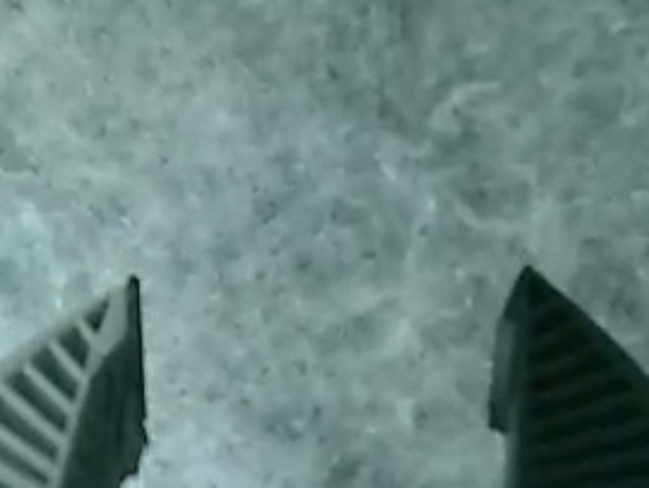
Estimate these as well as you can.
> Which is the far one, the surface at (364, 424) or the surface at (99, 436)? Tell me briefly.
Farther: the surface at (364, 424)
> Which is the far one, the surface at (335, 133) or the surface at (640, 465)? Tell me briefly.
Farther: the surface at (335, 133)
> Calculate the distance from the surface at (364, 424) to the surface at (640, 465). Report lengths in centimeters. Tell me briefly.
Close to 8.5 cm.
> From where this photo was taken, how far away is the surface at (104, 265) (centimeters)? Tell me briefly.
That's 16.5 cm.
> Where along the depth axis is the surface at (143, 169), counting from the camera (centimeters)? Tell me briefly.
Somewhere near 16.0 cm.
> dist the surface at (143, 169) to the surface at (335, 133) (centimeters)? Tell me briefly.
Around 2.9 cm, point to point.
